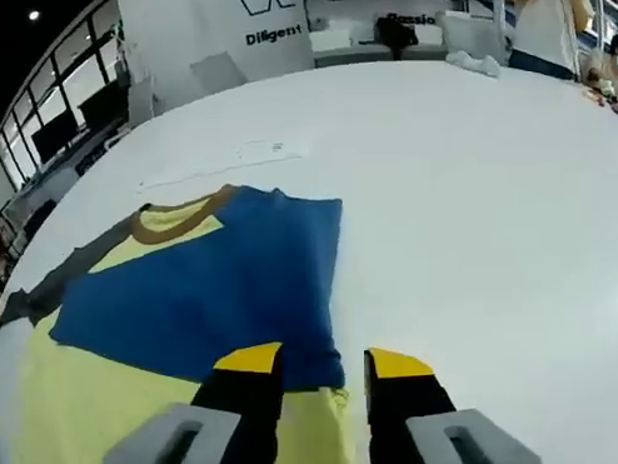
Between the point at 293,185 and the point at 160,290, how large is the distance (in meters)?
0.16

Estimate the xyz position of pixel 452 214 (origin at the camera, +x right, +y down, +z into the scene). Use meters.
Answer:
(0.113, -0.014, 0.186)

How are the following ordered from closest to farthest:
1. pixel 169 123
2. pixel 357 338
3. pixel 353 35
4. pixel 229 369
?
pixel 229 369 < pixel 357 338 < pixel 169 123 < pixel 353 35

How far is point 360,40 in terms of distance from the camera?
1.67 metres

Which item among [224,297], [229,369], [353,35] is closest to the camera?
[229,369]

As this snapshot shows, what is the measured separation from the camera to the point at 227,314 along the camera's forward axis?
0.523 ft

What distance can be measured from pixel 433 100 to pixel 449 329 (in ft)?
1.30

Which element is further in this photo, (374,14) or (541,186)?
(374,14)

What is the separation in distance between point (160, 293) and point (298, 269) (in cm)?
11.6

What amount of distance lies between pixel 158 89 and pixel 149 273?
250.0 cm

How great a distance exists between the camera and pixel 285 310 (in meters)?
0.15

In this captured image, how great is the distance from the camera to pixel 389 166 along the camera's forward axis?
24.8 centimetres

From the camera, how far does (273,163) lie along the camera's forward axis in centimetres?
30.1

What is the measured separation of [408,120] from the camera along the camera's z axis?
0.32 metres

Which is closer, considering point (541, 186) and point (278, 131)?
point (541, 186)

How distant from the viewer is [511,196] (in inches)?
7.24

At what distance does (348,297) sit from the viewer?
0.16 m

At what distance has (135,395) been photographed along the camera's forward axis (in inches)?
4.90

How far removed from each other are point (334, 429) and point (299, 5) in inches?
102.26

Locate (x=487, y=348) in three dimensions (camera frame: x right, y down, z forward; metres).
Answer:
(0.097, 0.065, 0.110)

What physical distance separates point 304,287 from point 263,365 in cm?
7.6

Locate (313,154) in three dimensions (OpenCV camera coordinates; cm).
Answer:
(0.5, -9.0, 29.7)
